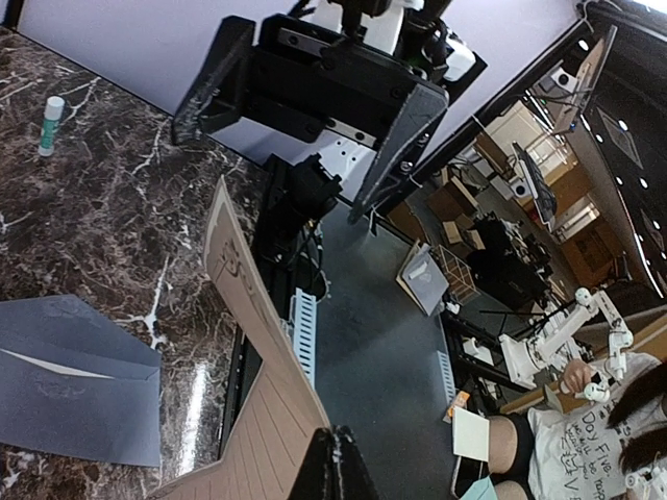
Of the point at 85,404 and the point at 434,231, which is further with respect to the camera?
the point at 434,231

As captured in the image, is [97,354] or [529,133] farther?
[529,133]

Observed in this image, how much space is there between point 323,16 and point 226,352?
1.249 ft

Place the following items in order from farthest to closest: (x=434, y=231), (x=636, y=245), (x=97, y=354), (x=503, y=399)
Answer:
(x=636, y=245)
(x=434, y=231)
(x=503, y=399)
(x=97, y=354)

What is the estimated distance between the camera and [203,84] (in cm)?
14.8

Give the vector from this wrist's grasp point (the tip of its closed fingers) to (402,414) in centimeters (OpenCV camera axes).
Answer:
(12.9, 22.0, 46.0)

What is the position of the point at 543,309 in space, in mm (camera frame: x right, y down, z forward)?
(2587, 688, 3659)

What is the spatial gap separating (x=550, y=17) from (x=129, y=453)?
96.1 cm

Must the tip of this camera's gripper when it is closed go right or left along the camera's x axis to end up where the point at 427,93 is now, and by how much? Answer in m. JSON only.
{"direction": "right", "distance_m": 0.049}

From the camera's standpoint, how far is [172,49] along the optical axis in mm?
589

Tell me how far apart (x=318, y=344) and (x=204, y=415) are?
0.219 m

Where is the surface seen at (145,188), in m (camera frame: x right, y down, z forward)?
(-0.269, -0.096, 0.486)

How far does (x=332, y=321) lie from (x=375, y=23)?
0.468m

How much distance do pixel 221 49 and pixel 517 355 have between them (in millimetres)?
1017

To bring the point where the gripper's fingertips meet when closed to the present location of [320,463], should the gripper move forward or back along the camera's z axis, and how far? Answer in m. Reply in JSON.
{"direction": "back", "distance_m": 0.020}

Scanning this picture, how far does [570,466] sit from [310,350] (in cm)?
84.7

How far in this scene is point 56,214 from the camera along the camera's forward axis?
362mm

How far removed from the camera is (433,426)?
0.579 meters

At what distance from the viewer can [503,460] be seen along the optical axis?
743 mm

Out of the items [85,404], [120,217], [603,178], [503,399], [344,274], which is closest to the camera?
[85,404]

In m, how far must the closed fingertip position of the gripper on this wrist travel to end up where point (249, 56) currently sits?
0.190

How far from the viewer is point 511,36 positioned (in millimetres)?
558

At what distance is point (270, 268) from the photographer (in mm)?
565

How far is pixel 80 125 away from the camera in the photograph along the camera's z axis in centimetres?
45.7

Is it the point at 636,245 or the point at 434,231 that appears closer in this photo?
the point at 434,231

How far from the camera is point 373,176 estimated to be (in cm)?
14.7

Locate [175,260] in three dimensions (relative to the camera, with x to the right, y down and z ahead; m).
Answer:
(-0.201, 0.012, 0.454)
